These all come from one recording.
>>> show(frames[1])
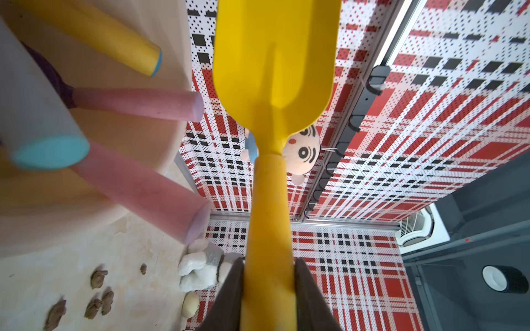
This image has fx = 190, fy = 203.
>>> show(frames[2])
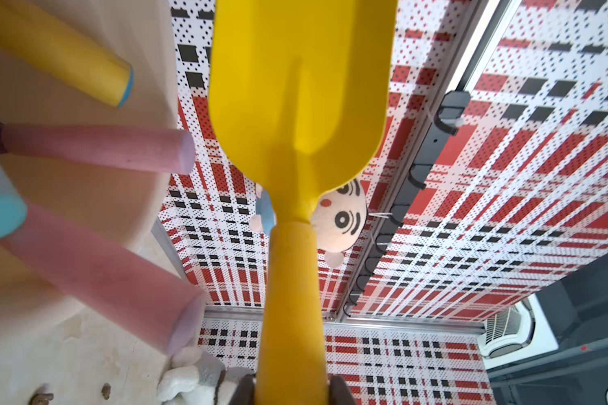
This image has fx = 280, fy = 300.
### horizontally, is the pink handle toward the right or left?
left

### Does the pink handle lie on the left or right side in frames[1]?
left

